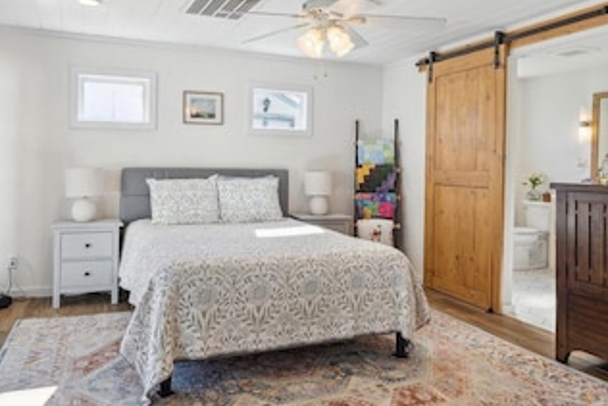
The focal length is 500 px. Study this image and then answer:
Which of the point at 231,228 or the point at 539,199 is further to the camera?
the point at 539,199

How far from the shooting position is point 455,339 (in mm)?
3678

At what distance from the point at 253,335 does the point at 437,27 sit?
2979mm

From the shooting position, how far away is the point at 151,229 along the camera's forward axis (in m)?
4.05

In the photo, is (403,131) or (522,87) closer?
(403,131)

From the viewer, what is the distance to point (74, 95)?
14.9 feet

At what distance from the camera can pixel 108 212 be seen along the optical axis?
186 inches

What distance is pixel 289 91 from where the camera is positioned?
5484mm

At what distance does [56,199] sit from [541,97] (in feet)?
20.2

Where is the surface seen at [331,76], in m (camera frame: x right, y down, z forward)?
(0.31, -1.49, 5.67)

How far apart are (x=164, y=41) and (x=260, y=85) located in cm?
111

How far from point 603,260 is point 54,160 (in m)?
4.43

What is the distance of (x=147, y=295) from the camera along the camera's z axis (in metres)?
2.72

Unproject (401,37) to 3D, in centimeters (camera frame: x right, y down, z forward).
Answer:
(89, -155, 454)

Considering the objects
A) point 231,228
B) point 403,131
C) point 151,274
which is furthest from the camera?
point 403,131

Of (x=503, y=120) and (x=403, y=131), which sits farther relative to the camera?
(x=403, y=131)

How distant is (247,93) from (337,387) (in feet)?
11.0

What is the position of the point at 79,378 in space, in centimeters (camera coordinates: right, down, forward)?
(-129, 98, 287)

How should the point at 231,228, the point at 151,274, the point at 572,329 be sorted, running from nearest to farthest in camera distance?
the point at 151,274
the point at 572,329
the point at 231,228

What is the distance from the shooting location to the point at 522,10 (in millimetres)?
3797

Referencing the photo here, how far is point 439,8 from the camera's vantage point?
12.2 feet

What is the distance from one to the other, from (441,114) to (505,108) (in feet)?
2.68

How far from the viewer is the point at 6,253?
14.5ft
